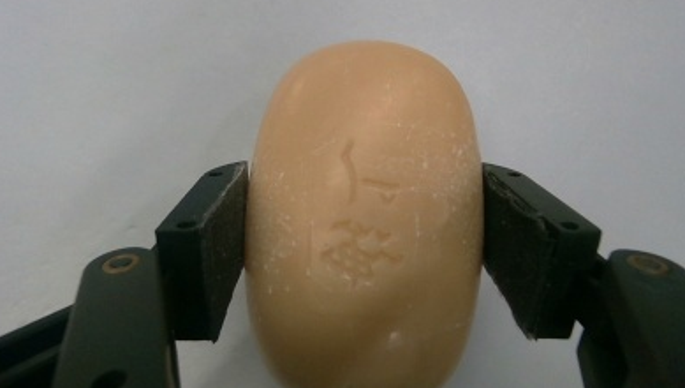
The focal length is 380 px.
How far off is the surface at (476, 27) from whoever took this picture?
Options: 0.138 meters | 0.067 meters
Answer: 0.138 meters
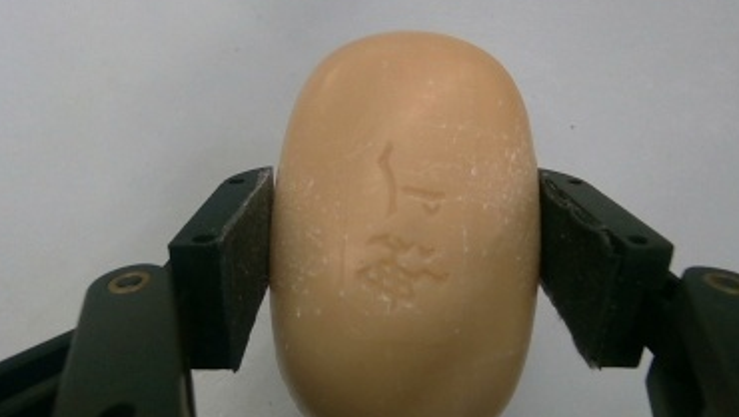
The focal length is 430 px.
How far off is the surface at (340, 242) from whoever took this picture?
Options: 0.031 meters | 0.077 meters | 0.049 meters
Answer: 0.077 meters
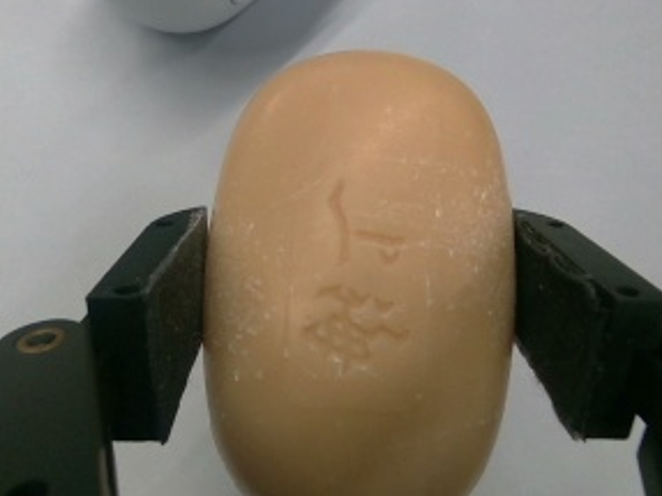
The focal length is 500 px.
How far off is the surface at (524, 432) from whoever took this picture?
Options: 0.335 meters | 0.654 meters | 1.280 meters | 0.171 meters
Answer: 0.171 meters
